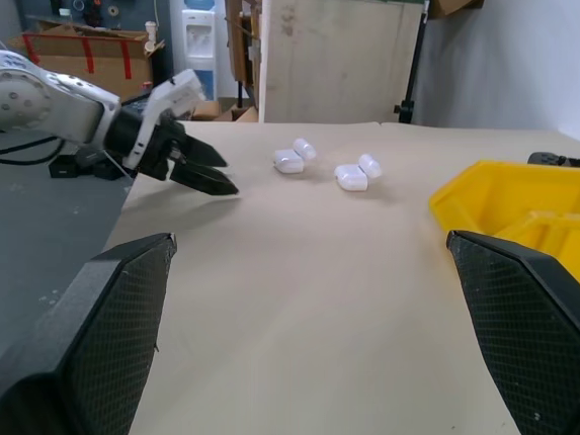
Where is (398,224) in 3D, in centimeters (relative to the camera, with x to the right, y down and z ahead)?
(11.8, 0.7, 43.4)

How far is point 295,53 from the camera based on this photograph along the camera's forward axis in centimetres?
107.7

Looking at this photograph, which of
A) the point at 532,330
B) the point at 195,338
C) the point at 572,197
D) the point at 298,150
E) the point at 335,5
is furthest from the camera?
the point at 335,5

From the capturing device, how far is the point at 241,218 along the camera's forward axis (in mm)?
424

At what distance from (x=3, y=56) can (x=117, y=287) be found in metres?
0.382

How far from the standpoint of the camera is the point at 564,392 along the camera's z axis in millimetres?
62

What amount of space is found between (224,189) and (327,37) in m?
0.777

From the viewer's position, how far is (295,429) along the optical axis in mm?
216

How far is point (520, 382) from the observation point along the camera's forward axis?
0.072 m

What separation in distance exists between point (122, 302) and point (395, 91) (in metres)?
1.200

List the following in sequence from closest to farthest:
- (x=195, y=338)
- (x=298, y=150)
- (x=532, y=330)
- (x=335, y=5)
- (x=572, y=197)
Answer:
(x=532, y=330) < (x=195, y=338) < (x=572, y=197) < (x=298, y=150) < (x=335, y=5)

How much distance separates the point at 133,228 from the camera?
1.266ft

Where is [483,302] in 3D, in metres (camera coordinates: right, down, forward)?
(0.042, 0.019, 0.087)

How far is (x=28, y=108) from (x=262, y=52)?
84.7 centimetres

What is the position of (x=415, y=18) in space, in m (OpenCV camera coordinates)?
(0.340, -0.539, 1.068)

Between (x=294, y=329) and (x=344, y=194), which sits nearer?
(x=294, y=329)

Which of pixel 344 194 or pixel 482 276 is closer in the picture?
pixel 482 276

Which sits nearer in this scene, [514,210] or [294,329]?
[294,329]

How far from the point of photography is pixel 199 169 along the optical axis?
0.434 meters

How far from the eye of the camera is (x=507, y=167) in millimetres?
400

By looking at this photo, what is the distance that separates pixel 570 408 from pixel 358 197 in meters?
0.434

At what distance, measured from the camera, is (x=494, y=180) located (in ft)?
1.329

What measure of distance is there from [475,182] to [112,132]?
36.9 cm
